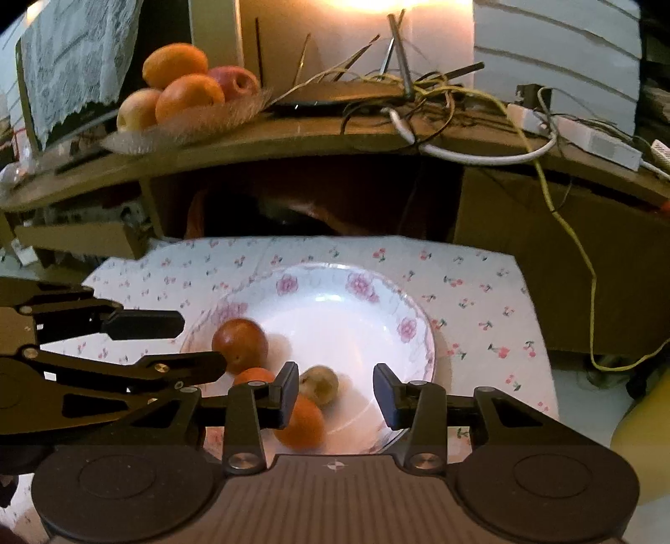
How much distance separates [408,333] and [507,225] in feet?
0.59

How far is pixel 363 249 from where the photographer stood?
1.046 feet

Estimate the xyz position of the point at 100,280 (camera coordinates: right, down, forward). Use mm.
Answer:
(-337, -19, 346)

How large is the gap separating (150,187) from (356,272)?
0.32 metres

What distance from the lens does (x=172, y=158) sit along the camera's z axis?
0.29 metres

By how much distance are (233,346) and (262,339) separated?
0.88 inches

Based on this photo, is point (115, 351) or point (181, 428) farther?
point (115, 351)

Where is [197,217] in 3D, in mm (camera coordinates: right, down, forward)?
(-203, -111, 406)

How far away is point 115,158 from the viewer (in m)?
0.37

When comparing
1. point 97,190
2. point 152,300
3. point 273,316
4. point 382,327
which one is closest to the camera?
point 382,327

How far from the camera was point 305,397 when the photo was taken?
0.588 ft

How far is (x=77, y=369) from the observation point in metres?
0.08

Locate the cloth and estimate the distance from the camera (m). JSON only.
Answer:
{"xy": [481, 293], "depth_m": 0.265}

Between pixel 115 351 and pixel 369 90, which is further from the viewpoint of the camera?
pixel 369 90

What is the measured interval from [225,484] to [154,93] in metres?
0.42

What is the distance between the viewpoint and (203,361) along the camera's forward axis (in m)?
0.15

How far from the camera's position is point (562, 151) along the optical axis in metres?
0.25

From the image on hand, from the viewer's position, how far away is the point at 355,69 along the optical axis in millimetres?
512
